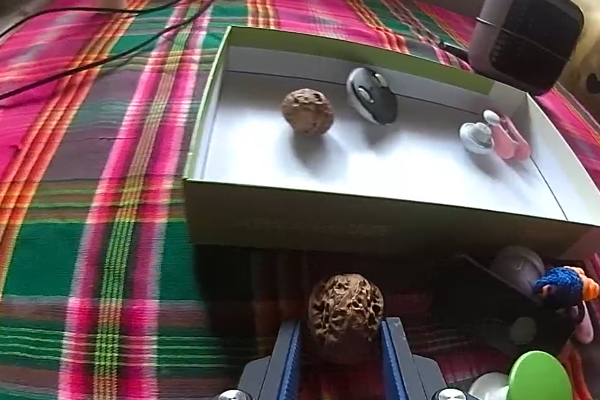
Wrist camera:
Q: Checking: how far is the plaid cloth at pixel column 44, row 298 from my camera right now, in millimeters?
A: The depth is 106 millimeters.
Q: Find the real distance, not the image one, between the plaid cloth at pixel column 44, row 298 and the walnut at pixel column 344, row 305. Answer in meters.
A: Approximately 0.12 meters.
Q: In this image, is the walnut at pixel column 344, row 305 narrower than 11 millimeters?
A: no
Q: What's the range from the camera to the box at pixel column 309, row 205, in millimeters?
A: Roughly 127 millimeters from the viewpoint.
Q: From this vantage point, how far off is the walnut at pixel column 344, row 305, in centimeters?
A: 11 centimeters from the camera.
